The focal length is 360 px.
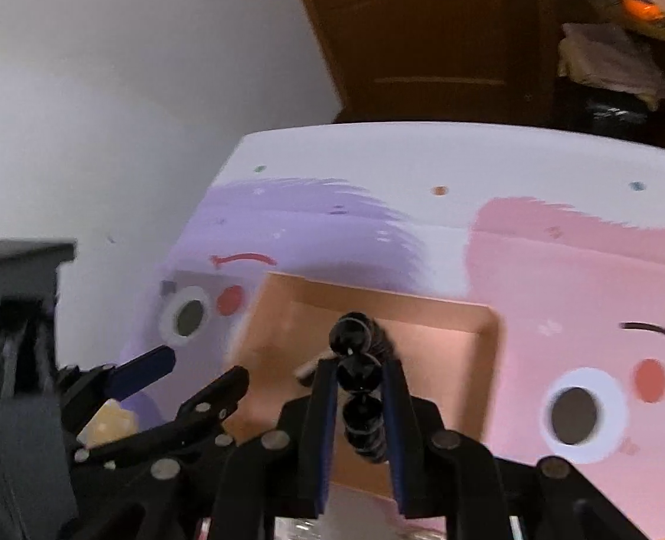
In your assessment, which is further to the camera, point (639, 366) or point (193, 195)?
point (193, 195)

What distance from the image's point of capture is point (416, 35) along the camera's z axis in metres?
1.11

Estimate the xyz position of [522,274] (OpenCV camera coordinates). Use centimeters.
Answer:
(15.2, 0.3, 26.1)

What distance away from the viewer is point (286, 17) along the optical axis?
1079mm

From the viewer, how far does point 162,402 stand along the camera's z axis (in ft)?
0.99

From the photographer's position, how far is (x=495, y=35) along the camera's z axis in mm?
980

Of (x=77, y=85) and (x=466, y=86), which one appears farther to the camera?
(x=466, y=86)

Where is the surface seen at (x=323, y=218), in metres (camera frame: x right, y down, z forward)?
(-0.009, -0.052, 0.361)

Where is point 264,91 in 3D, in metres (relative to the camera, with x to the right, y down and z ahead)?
(-0.233, -0.594, 1.087)

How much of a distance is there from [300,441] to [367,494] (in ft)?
0.57

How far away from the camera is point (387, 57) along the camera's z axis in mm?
1248

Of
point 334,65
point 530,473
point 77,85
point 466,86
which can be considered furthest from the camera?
point 334,65

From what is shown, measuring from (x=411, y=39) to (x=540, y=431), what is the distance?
4.490 feet

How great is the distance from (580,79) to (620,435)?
3.068 feet

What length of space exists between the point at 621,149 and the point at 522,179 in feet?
0.47

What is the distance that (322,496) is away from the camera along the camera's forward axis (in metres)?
0.07

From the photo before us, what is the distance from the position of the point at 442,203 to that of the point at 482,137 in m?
0.11

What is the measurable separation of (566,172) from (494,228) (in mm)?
112

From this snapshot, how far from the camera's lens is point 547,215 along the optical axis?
0.28 m

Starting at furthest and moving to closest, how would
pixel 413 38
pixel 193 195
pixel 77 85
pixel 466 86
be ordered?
pixel 466 86, pixel 413 38, pixel 193 195, pixel 77 85

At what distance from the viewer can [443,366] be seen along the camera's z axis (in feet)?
0.79

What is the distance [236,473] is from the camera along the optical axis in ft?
0.22

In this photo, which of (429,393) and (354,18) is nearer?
(429,393)
